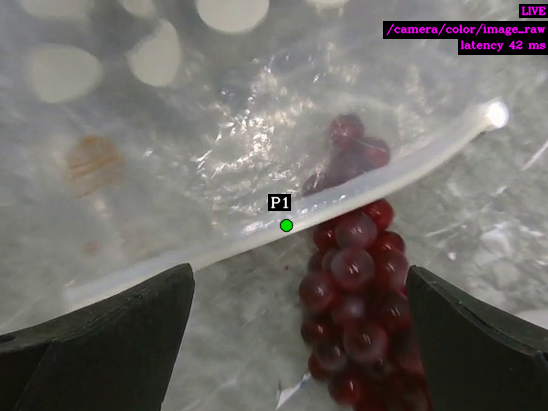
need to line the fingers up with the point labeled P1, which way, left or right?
Left, I think.

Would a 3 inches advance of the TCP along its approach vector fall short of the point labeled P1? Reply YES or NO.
NO

